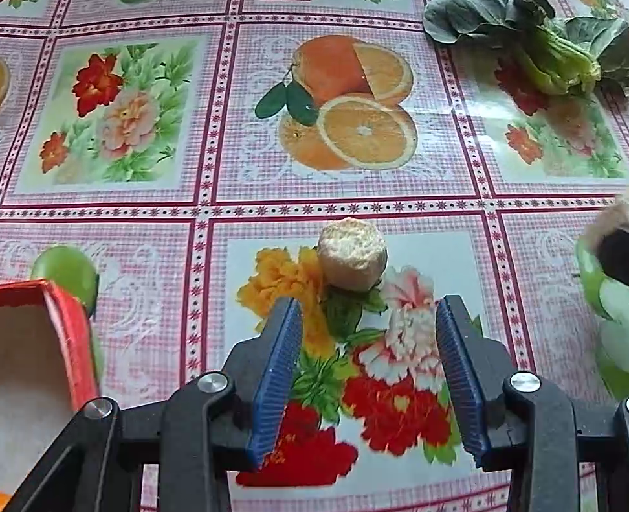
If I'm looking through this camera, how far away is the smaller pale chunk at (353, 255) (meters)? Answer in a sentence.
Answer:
The smaller pale chunk at (353, 255) lies at roughly 0.135 metres from the camera.
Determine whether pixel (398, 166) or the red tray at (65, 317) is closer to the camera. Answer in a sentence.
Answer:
Between pixel (398, 166) and the red tray at (65, 317), the one closer to the camera is the red tray at (65, 317).
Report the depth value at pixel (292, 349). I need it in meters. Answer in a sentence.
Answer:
The estimated depth of pixel (292, 349) from the camera is 0.109 metres.
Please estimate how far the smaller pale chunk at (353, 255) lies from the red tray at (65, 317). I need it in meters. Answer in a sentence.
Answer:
A string stretched from the smaller pale chunk at (353, 255) to the red tray at (65, 317) would measure 0.100 metres.
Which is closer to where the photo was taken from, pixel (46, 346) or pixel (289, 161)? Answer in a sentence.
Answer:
Measured from the camera, the closer of pixel (46, 346) and pixel (289, 161) is pixel (46, 346).
